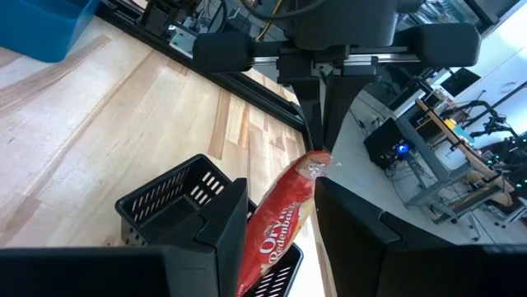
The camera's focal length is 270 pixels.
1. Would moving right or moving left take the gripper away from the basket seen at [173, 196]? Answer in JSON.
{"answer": "right"}
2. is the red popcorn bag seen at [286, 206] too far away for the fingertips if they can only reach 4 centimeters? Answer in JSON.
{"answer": true}
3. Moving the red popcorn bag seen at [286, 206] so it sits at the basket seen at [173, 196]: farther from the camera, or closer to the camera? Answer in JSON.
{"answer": "farther"}
